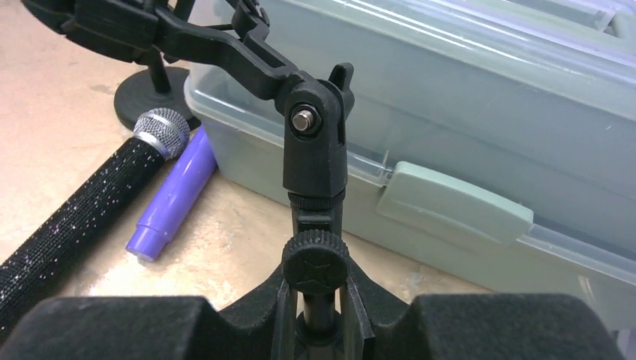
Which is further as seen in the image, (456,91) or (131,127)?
(131,127)

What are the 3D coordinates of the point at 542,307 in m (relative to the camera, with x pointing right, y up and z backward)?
(0.022, -0.013, -0.033)

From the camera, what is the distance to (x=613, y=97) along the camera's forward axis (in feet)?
0.508

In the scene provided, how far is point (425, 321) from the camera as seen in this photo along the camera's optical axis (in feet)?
0.116

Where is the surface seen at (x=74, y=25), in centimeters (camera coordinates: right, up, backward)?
(-7.3, 4.7, -9.5)

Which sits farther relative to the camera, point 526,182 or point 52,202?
point 52,202

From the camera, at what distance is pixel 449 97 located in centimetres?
17.9

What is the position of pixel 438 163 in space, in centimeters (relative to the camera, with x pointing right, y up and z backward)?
(7.3, 1.3, -20.9)

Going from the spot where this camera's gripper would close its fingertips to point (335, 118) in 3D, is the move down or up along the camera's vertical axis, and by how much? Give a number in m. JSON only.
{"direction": "up", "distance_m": 0.057}

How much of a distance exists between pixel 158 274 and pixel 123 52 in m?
0.222

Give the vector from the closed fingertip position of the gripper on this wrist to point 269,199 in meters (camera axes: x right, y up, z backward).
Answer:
(-0.053, 0.020, -0.186)

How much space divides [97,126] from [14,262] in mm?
174

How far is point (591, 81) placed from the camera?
0.156 metres

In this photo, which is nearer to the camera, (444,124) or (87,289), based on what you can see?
(444,124)

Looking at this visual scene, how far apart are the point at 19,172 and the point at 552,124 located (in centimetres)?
43.7

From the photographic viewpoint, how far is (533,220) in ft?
0.692

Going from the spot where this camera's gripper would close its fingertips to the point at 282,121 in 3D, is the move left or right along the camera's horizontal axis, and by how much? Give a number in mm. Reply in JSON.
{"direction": "left", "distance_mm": 27}

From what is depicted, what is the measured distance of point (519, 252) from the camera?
0.747 feet

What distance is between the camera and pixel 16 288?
22.2 cm

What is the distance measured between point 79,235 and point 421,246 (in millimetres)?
276

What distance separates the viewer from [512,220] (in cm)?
19.7

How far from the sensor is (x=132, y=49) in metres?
0.103

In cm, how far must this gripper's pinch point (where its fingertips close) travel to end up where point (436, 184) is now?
9.5

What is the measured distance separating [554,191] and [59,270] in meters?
0.344

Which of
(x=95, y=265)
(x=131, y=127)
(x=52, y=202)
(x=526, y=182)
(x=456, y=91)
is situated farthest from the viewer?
(x=131, y=127)

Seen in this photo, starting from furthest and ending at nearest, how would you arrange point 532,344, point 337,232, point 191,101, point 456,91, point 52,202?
point 52,202 > point 191,101 > point 456,91 > point 337,232 > point 532,344

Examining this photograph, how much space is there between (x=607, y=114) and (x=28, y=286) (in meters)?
0.369
